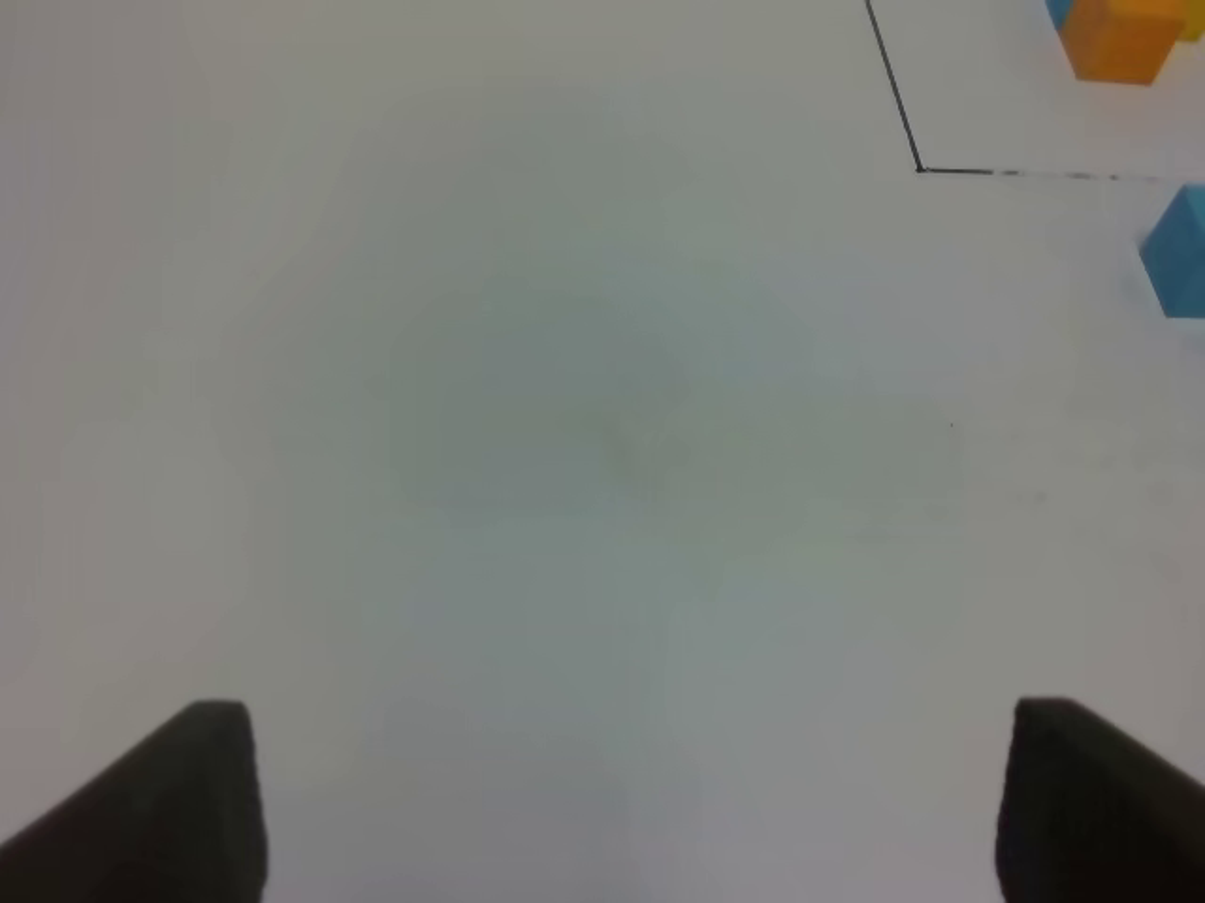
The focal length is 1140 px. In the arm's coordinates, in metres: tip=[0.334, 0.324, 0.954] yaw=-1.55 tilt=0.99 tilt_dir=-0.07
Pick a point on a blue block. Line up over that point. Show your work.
Blue block: at (1173, 249)
Going straight down, the gripper lands: below the picture
Offset right in the picture ≈ 0.261 m
Offset up in the picture ≈ 0.287 m
Picture right, in the arm's axes = (cos(yaw), sin(yaw)) = (cos(-1.55), sin(-1.55)) = (0.021, -1.000)
Picture up, in the arm's axes = (-sin(yaw), cos(yaw)) = (1.000, 0.021)
Move = offset right * picture right + offset up * picture up = 0.261 * (0.021, -1.000) + 0.287 * (1.000, 0.021) = (0.292, -0.255) m
New position = tip + move = (0.334, 0.324) + (0.292, -0.255) = (0.626, 0.069) m
Length of the move = sqrt(0.292^2 + (-0.255)^2) = 0.388 m
Lined up before the move (within 0.02 m)? 0.388 >= 0.02, so no
